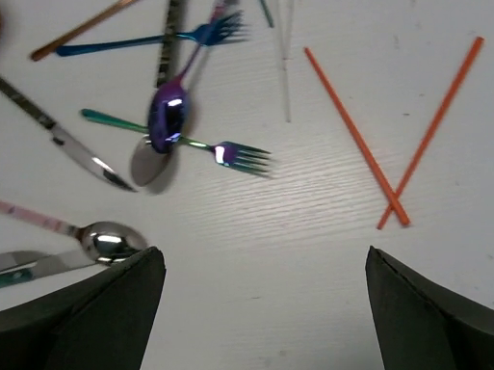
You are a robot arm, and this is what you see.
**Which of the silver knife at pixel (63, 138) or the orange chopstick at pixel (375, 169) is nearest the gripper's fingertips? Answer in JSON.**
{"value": "orange chopstick"}

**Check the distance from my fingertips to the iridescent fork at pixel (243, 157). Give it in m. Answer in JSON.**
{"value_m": 0.215}

